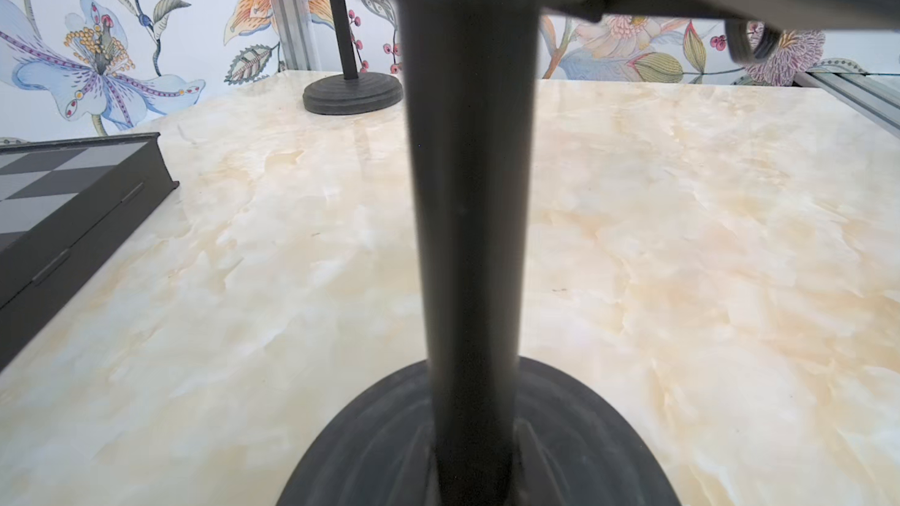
[request] Do we move right or left to line up with the chessboard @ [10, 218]?
[reply] left
[request] Along the gripper's forward direction, how far do the fingertips have left to the chessboard?
[reply] 115mm
